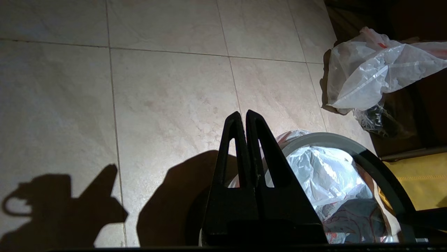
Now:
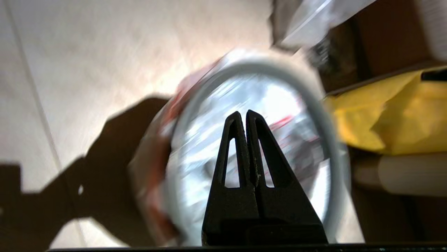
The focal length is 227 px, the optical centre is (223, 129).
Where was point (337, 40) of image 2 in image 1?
[393, 104]
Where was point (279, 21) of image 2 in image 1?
[330, 84]
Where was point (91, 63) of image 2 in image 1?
[161, 116]
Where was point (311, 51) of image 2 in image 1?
[363, 115]
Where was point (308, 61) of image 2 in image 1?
[360, 124]
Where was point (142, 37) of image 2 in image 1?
[204, 96]
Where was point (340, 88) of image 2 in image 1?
[397, 154]
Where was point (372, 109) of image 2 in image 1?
[437, 183]
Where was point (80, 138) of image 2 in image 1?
[143, 181]
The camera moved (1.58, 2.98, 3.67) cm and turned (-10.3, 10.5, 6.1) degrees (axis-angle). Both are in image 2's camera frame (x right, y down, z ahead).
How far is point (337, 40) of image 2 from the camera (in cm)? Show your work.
In image 1: (393, 104)
Lens distortion: small
With the camera's turn undone = (393, 104) rotated by (10.3, -10.5, -6.1) degrees = (335, 52)
Disparity in y = 52 - 40 = 12 px
Pixels from centre = 52 - 129 = -77 px
Depth = (focal length * move down - pixels from centre * move ahead) / disparity = (227 * 2.98 - (-77) * 3.67) / 12 = (676.46 - (-282.59)) / 12 = 959.05 / 12 = 79.9 cm
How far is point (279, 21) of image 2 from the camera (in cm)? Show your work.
In image 1: (330, 84)
Lens distortion: small
With the camera's turn undone = (330, 84) rotated by (10.3, -10.5, -6.1) degrees = (280, 35)
Disparity in y = 35 - 21 = 14 px
Pixels from centre = 35 - 129 = -94 px
Depth = (focal length * move down - pixels from centre * move ahead) / disparity = (227 * 2.98 - (-94) * 3.67) / 14 = (676.46 - (-344.98)) / 14 = 1021.44 / 14 = 73.0 cm
